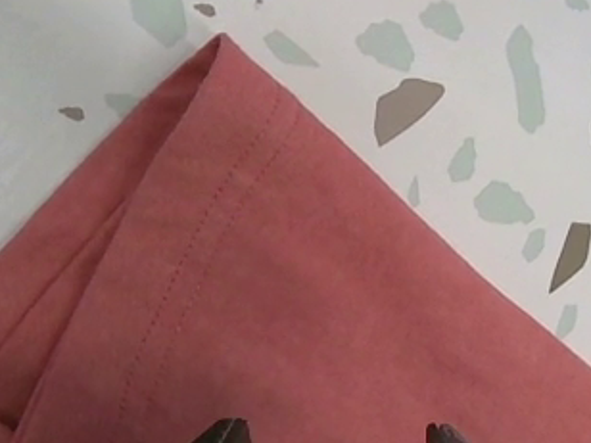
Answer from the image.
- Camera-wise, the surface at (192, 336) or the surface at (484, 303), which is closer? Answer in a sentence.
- Looking at the surface at (192, 336) and the surface at (484, 303), what sits nearer the lens is the surface at (192, 336).
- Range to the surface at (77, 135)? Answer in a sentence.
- The distance between the lens and the surface at (77, 135) is 179mm.
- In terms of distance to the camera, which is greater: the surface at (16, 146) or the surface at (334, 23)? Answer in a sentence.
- As for the surface at (16, 146) and the surface at (334, 23), the farther away is the surface at (334, 23).
